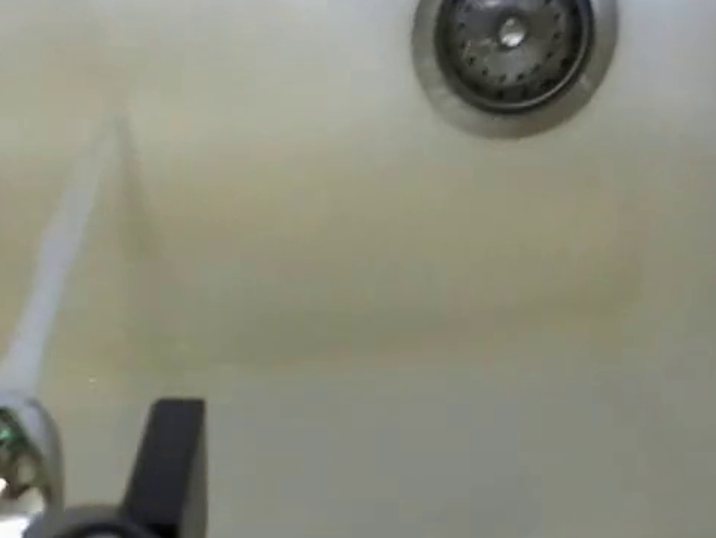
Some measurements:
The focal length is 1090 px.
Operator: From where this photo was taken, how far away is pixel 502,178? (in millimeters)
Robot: about 626mm
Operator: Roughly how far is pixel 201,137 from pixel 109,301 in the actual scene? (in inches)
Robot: about 4.3in
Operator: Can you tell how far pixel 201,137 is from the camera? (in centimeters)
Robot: about 59.3cm
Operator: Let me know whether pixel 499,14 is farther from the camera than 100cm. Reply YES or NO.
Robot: NO
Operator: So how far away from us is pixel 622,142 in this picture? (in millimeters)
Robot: about 628mm
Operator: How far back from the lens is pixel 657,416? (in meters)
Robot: about 0.621m
